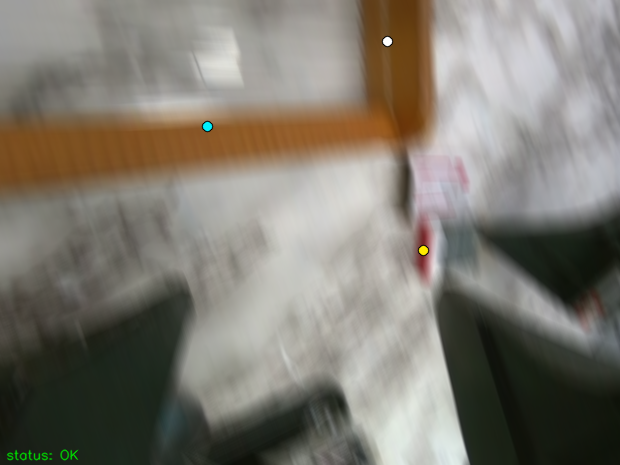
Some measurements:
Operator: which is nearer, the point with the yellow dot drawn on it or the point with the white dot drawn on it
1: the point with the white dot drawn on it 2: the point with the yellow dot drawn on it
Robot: 1
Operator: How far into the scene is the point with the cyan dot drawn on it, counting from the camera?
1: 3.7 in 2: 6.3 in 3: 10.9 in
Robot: 2
